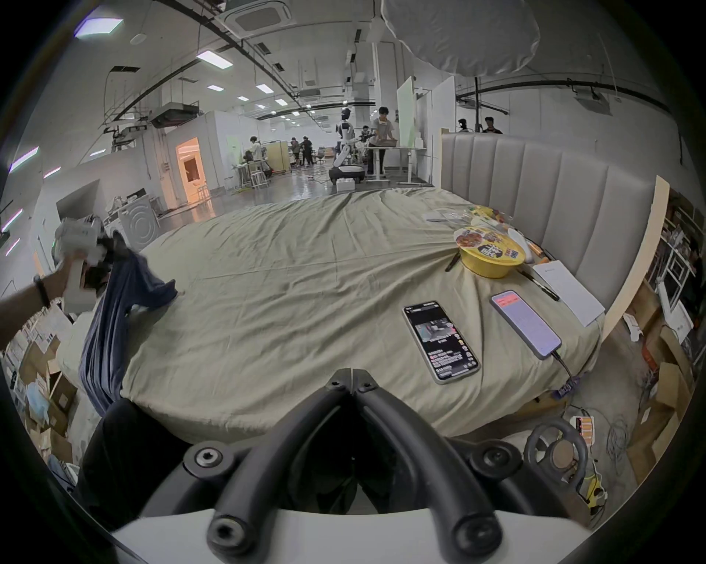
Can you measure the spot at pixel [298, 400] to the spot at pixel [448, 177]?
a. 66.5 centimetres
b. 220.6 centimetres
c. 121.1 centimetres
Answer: c.
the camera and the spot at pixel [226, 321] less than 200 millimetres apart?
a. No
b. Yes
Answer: a.
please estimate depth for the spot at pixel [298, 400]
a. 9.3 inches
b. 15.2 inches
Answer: a.
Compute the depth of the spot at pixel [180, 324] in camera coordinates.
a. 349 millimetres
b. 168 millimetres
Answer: a.
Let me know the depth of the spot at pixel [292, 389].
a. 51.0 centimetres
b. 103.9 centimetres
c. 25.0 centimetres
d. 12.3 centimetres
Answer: c.
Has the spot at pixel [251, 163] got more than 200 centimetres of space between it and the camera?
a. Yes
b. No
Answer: a.
